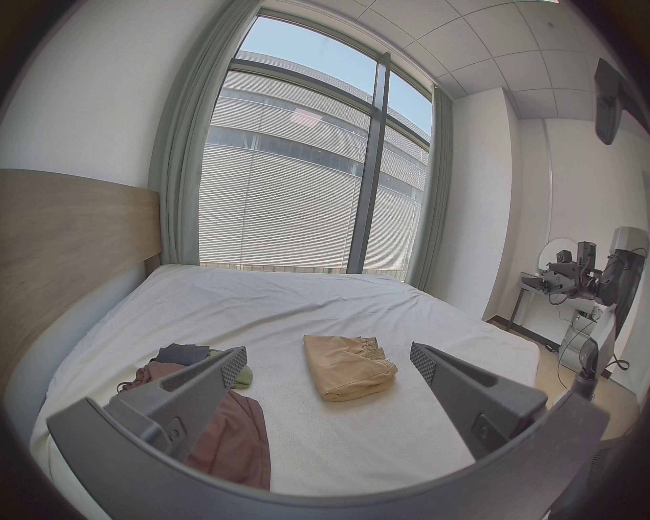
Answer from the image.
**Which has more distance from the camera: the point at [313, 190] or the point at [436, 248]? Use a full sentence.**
Depth comparison of the point at [436, 248] and the point at [313, 190]: the farther is the point at [436, 248].

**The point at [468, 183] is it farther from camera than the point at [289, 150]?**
Yes.

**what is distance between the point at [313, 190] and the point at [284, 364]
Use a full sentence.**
The actual distance between the point at [313, 190] and the point at [284, 364] is close to 131 centimeters.

